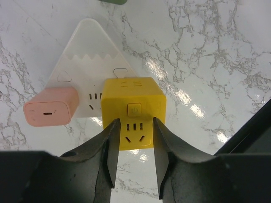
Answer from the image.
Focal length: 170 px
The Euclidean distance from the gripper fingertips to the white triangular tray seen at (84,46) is 0.101 m.
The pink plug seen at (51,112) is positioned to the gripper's left.
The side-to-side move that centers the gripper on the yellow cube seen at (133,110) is 0.002 m left.
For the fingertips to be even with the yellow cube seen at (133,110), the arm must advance 0.008 m.
